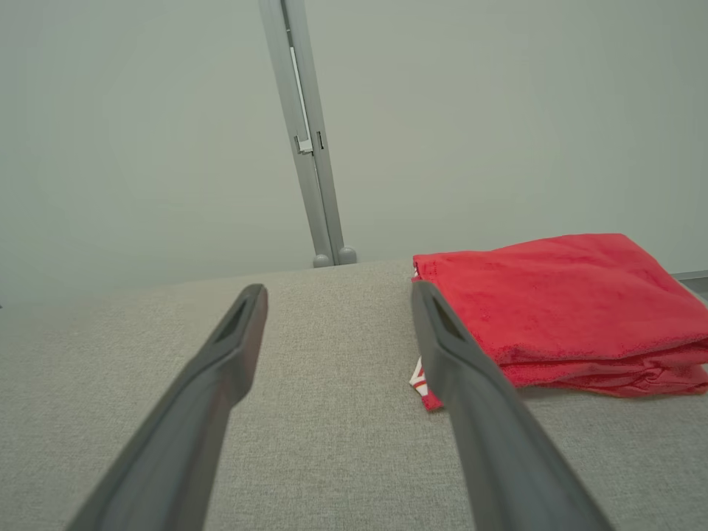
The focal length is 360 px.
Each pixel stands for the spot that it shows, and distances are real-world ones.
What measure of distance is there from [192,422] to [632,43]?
85.3 centimetres

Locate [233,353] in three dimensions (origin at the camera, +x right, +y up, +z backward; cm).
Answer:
(-2.7, -2.0, -8.0)

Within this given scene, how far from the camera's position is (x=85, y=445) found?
0.28 metres

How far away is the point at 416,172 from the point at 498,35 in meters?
0.26

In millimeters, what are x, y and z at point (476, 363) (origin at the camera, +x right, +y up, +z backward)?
(26, -21, -80)

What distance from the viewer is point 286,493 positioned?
235 mm

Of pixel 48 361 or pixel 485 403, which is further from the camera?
pixel 48 361

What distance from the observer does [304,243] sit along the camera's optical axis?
2.642ft

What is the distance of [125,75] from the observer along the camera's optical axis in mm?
640

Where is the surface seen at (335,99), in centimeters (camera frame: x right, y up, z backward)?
(-3.3, 30.8, -66.9)

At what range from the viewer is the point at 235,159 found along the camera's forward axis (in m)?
0.72

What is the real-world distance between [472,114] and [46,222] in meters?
0.97

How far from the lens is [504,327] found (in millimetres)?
276

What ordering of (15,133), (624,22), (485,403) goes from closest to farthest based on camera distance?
(485,403), (624,22), (15,133)

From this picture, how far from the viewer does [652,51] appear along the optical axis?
0.63 m

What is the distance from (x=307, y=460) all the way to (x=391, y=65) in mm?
635

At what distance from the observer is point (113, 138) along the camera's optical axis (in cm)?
69.8

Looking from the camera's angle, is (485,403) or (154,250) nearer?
(485,403)

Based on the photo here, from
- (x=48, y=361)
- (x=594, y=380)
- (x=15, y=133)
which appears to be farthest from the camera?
(x=15, y=133)

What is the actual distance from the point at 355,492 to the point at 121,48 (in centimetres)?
79.0

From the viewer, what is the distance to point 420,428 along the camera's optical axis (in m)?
0.26

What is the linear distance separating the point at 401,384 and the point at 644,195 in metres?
0.75

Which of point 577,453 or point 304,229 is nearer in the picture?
point 577,453
